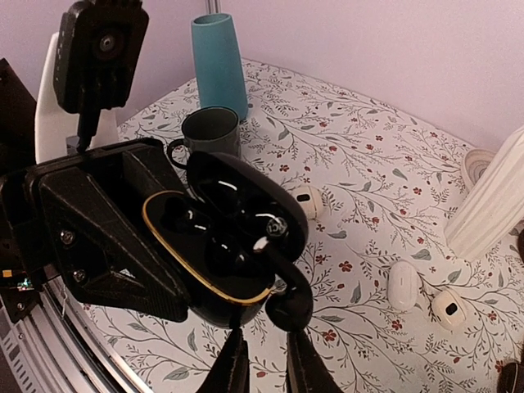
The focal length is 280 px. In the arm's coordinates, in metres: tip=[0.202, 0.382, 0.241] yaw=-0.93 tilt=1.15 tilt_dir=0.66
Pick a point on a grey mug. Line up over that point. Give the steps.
Grey mug: at (210, 130)
Where the gripper would land: (266, 337)
Offset right in the image ≈ -0.096 m
Offset up in the image ≈ 0.356 m
Image right, in the arm's axes = (cos(yaw), sin(yaw)) = (cos(-0.93), sin(-0.93)) = (0.598, -0.802)
Image up, in the arm's axes = (-sin(yaw), cos(yaw)) = (0.802, 0.598)
Move = offset right · image right + offset up · image up = -0.096 · (0.598, -0.802) + 0.356 · (0.802, 0.598) = (0.228, 0.290) m
Target = tip + move = (0.202, 0.382) + (0.228, 0.290) = (0.430, 0.672) m
Length of the move = √(0.228² + 0.290²) = 0.369 m
Lined up to begin with (within 0.02 m)? 0.369 ≥ 0.02, so no
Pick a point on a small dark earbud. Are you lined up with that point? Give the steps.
Small dark earbud: at (288, 309)
Where the gripper would land: (266, 337)
Offset right in the image ≈ 0.008 m
Offset up in the image ≈ 0.005 m
Image right, in the arm's axes = (cos(yaw), sin(yaw)) = (cos(-0.93), sin(-0.93)) = (0.598, -0.802)
Image up, in the arm's axes = (-sin(yaw), cos(yaw)) = (0.802, 0.598)
Move = offset right · image right + offset up · image up = 0.008 · (0.598, -0.802) + 0.005 · (0.802, 0.598) = (0.009, -0.003) m
Target = tip + move = (0.202, 0.382) + (0.009, -0.003) = (0.211, 0.379) m
Length of the move = √(0.009² + (-0.003)²) = 0.009 m
Lined up (within 0.02 m)? 0.009 < 0.02, so yes
